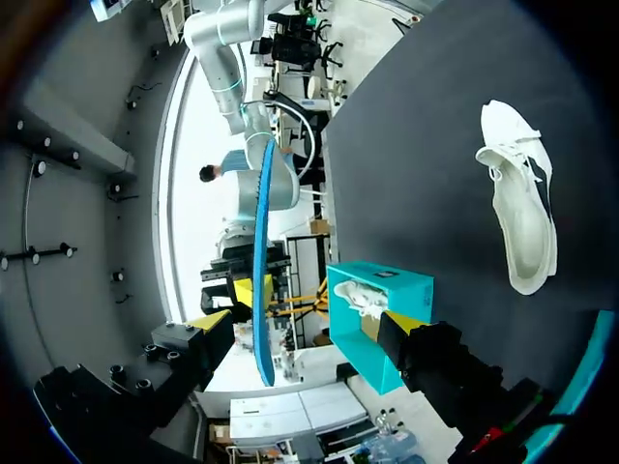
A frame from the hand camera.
Of the two, pixel (325, 314) and pixel (437, 203), which is closest to the camera? Answer in a sentence. Of pixel (437, 203) and pixel (325, 314), the one nearer the lens is pixel (437, 203).
So which is further, pixel (373, 199) or pixel (309, 188)? Answer in a sentence. In terms of distance to the camera, between pixel (373, 199) and pixel (309, 188) the larger belongs to pixel (309, 188).
From pixel (221, 390), how far is pixel (325, 314)? Answer in a sentence. The distance of pixel (221, 390) from pixel (325, 314) is about 7.0 ft.
From the camera, how far is pixel (221, 390)? Answer in a sentence. The camera is separated from pixel (221, 390) by 7.8 ft.
Depth to pixel (241, 388), please. Answer in a sentence. Measured from the camera, pixel (241, 388) is 8.1 ft away.
Estimate the true distance between pixel (229, 379) and pixel (241, 388). Answer in a sentence. The straight-line distance between pixel (229, 379) and pixel (241, 388) is 1.1 ft.
what depth is pixel (229, 379) at
Answer in a sentence. From the viewpoint of this photo, pixel (229, 379) is 8.8 ft away.
